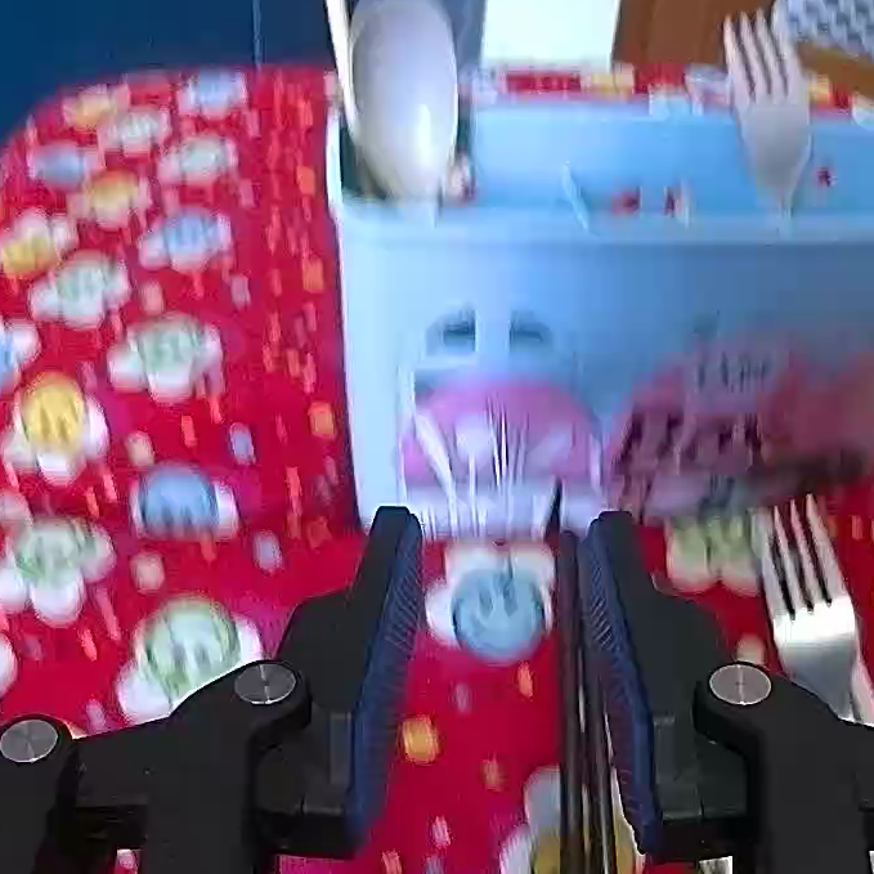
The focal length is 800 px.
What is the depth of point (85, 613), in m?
0.19
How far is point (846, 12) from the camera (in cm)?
135.7
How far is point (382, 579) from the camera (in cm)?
10.1
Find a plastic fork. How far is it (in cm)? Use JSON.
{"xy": [769, 93], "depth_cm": 22.8}
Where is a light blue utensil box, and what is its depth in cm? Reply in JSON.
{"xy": [632, 336], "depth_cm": 19.1}
